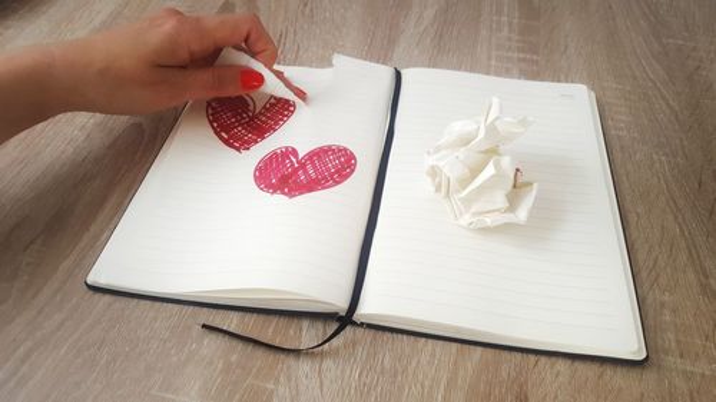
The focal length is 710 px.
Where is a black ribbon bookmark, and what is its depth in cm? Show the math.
Position in the image: (363, 249)
Edge pixels: (291, 349), (400, 72)
Apparent size = √((400 − 291)² + (349 − 72)²) = 298 px
Real size ≈ 16.4 cm
Depth = focal length × real size ÷ apparent size = 710 × 16.4 ÷ 298 = 39.1 cm
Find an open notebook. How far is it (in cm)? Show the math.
Position in the image: (410, 232)
Edge pixels: (135, 198), (620, 236)
Apparent size = √((620 − 135)² + (236 − 198)²) = 486 px
Real size ≈ 28.2 cm
Depth = focal length × real size ÷ apparent size = 710 × 28.2 ÷ 486 = 41.2 cm
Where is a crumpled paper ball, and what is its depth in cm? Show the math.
Position in the image: (481, 170)
Edge pixels: (471, 119), (491, 225)
Apparent size = √((491 − 471)² + (225 − 119)²) = 108 px
Real size ≈ 6.3 cm
Depth = focal length × real size ÷ apparent size = 710 × 6.3 ÷ 108 = 41.4 cm
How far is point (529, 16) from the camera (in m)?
0.580
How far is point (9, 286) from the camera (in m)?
0.392
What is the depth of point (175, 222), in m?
0.417
